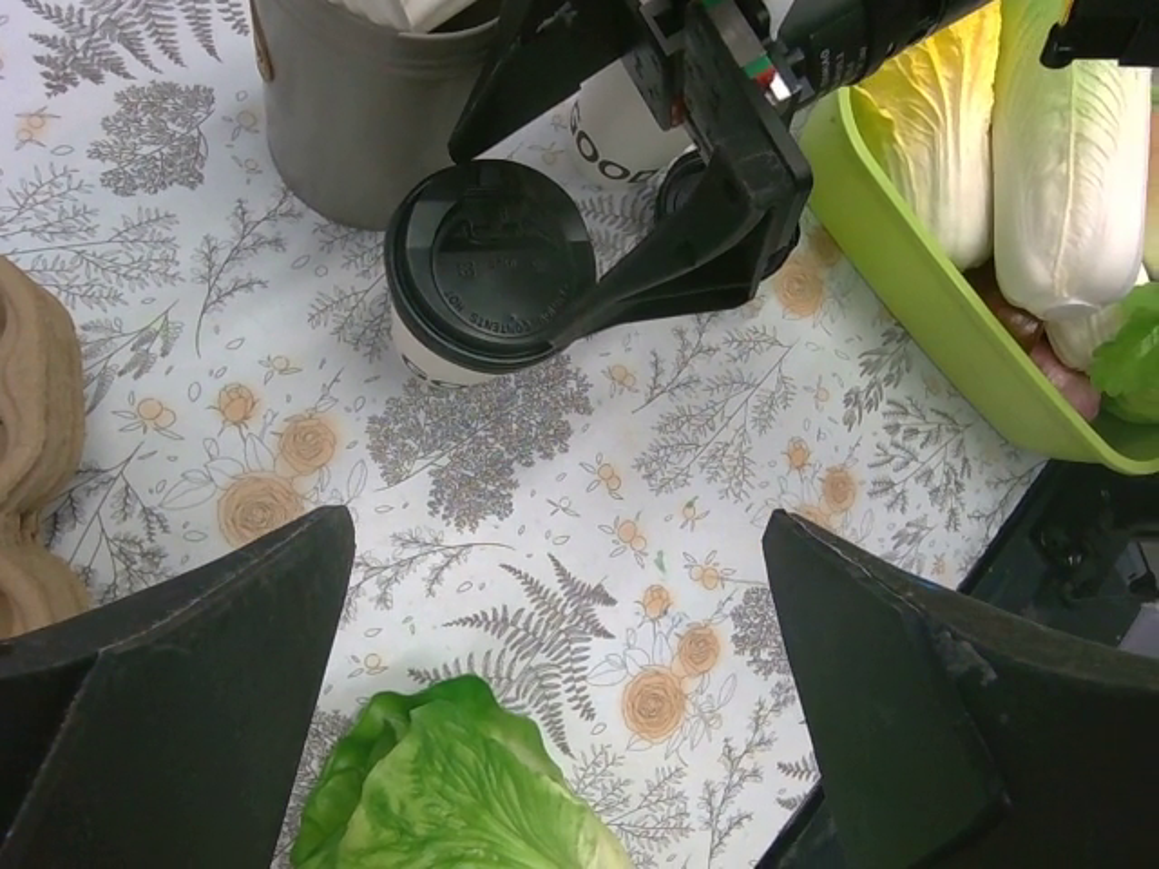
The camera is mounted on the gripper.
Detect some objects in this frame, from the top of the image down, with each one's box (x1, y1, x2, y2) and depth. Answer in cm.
- gray canister: [254, 0, 498, 230]; 29.2 cm
- napa cabbage: [992, 0, 1152, 322]; 39.8 cm
- napa cabbage: [849, 2, 1001, 272]; 43.7 cm
- green plastic basket: [800, 91, 1159, 476]; 44.9 cm
- green lettuce: [290, 675, 632, 869]; 28.2 cm

